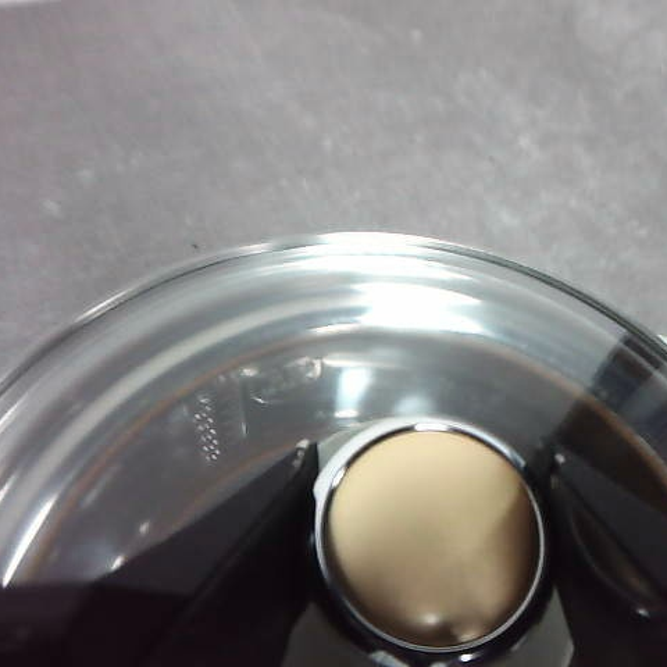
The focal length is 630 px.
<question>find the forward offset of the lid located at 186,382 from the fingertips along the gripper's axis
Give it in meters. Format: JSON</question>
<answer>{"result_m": 0.054}</answer>
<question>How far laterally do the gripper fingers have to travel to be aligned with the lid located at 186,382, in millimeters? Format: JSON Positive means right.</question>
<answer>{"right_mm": -70}</answer>
